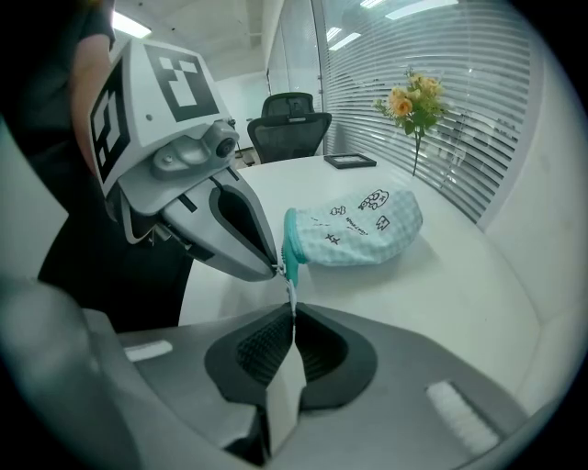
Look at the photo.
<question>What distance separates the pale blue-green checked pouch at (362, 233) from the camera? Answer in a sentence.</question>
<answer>The range from the camera to the pale blue-green checked pouch at (362, 233) is 17.5 centimetres.</answer>
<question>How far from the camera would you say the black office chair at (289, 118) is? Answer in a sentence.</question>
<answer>The black office chair at (289, 118) is at a depth of 66.7 centimetres.</answer>
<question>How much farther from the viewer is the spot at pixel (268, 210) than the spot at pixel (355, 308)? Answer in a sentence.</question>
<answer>In this image, the spot at pixel (268, 210) is behind the spot at pixel (355, 308) by roughly 15.1 centimetres.</answer>
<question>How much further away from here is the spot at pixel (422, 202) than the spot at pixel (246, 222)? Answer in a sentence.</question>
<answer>The additional distance from the camera to the spot at pixel (422, 202), beyond the spot at pixel (246, 222), is 14.9 centimetres.</answer>
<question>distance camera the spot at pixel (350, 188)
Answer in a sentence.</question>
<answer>Along the camera's viewing axis, the spot at pixel (350, 188) is 33.9 centimetres out.</answer>
